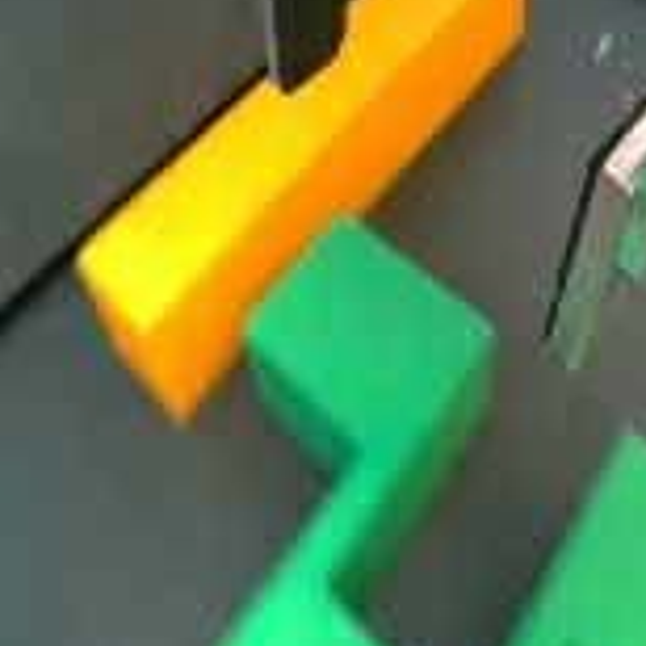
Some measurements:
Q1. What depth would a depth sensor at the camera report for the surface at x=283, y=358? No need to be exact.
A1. 7 inches

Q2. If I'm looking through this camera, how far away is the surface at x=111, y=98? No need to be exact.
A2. 10 inches

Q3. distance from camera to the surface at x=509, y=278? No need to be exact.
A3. 9 inches

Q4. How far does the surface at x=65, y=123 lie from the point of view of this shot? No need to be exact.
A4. 10 inches

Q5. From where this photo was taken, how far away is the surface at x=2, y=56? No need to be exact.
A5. 10 inches

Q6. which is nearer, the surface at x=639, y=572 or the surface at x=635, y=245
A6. The surface at x=635, y=245

